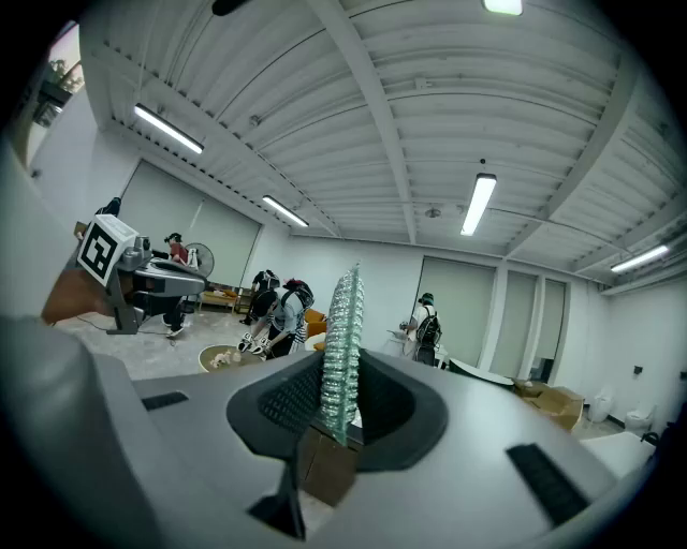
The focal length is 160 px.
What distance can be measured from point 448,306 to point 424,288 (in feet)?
1.960

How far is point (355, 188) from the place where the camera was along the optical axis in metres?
2.304

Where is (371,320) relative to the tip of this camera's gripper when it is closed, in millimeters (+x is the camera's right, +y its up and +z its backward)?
(608, -992, -3280)

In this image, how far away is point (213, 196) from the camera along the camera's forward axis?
2.901 m

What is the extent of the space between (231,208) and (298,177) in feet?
8.102

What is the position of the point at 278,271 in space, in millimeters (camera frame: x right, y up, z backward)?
(-2106, 6, -4954)

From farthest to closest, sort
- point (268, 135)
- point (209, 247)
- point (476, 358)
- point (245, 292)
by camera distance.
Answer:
point (245, 292)
point (209, 247)
point (476, 358)
point (268, 135)

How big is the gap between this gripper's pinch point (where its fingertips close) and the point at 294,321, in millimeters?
1545

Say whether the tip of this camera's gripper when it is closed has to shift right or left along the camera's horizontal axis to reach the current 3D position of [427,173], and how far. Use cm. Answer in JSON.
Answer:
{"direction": "right", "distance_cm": 98.8}

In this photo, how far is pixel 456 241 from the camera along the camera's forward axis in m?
2.785

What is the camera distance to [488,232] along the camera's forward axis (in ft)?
7.046

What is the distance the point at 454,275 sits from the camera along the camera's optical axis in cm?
296.8

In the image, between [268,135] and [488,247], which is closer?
[268,135]

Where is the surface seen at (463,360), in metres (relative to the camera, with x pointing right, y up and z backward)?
(2.302, -1.724, -2.468)

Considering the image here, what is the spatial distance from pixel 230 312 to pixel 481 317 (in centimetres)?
562.4

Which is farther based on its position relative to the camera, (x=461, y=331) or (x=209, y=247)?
(x=209, y=247)

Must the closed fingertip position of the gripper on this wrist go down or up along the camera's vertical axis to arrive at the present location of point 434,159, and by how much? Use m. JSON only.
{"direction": "up", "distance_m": 1.254}

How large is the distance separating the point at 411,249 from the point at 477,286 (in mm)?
1595

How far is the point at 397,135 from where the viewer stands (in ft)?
4.005

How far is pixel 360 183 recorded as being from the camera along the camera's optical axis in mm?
2175

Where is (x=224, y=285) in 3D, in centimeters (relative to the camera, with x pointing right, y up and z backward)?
(-324.0, -37.4, -378.9)

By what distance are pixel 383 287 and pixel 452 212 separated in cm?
201.6

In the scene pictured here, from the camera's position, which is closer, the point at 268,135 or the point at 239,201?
the point at 268,135

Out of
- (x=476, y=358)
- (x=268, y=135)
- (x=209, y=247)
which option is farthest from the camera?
(x=209, y=247)

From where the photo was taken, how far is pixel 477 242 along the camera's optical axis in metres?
2.588

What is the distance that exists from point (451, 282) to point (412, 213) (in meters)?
1.704

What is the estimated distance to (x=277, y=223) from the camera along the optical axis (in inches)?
180.08
